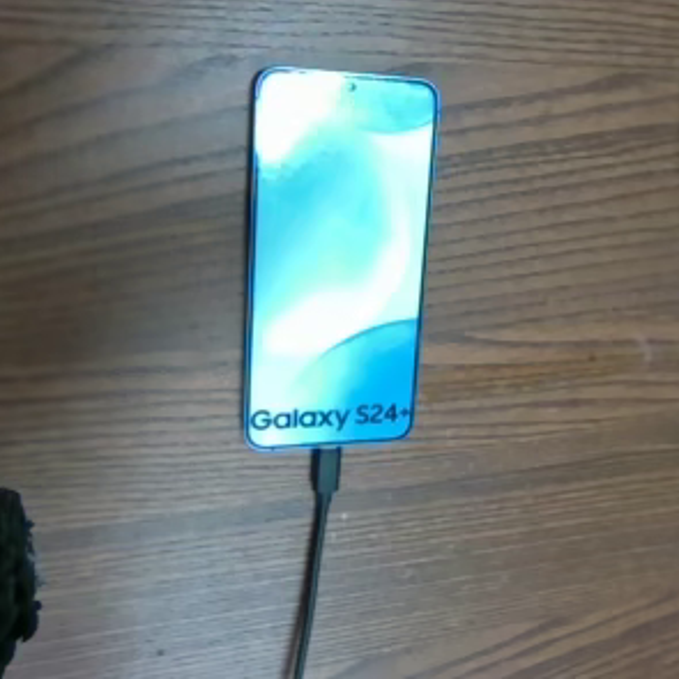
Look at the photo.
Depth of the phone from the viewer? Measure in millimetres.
299mm
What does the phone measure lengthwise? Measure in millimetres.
156mm
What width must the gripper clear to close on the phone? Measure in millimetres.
75mm
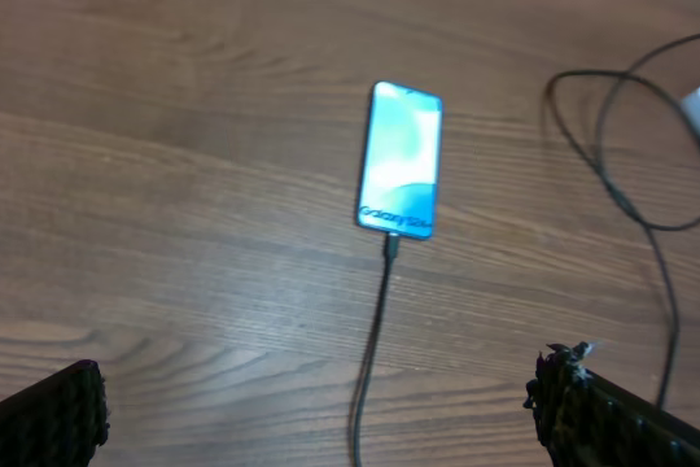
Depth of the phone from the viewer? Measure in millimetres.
399mm
